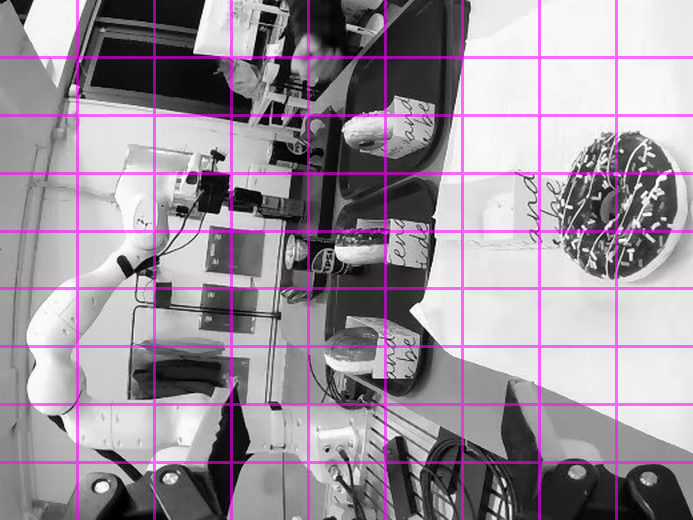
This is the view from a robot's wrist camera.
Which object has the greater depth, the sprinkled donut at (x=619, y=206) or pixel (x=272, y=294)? Pixel (x=272, y=294).
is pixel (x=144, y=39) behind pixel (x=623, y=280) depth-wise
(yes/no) Yes.
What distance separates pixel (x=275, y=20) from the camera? 2.28 m.
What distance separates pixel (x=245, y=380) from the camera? 3.59 m.
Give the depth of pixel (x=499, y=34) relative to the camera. 0.43 m.
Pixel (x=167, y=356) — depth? 3.40 m.
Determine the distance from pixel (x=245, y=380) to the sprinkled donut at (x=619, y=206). 3.58 m.
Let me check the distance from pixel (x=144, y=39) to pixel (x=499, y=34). 3.74 m.
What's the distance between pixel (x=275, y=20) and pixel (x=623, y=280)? 2.44 m.
